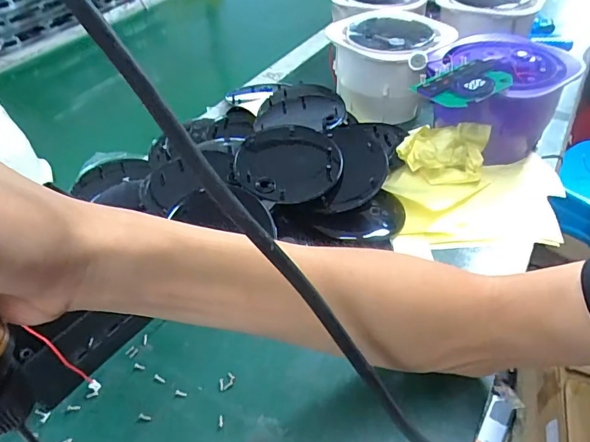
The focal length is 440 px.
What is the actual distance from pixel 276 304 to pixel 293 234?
0.633 ft

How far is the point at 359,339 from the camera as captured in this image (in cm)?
23.7

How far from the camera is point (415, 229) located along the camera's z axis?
0.422m

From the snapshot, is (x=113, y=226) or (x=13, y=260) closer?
(x=13, y=260)

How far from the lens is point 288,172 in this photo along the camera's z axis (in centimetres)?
41.8

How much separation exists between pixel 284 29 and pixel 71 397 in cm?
99.9

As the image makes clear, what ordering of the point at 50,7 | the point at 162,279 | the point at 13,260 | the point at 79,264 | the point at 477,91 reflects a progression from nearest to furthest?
1. the point at 13,260
2. the point at 79,264
3. the point at 162,279
4. the point at 477,91
5. the point at 50,7

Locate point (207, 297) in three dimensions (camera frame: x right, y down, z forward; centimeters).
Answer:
(-3.9, 3.4, 19.5)

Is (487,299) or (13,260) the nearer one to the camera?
(13,260)

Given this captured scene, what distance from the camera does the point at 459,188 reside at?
0.458 m

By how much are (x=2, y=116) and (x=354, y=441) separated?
17.67 inches

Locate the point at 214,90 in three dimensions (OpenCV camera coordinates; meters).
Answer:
(-0.228, -0.371, 1.245)

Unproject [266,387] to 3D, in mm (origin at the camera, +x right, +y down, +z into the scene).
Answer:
(-21, 121, 320)

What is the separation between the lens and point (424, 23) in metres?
0.563

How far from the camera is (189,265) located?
0.602ft

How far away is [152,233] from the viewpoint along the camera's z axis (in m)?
0.172

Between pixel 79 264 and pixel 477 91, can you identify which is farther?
pixel 477 91

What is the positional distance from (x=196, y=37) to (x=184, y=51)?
0.181 ft

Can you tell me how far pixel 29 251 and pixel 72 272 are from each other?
0.022 m

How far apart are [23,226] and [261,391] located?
0.229m

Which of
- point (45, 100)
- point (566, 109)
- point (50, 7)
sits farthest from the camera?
point (45, 100)

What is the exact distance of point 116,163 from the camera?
0.510 meters

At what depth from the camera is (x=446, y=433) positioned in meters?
0.296
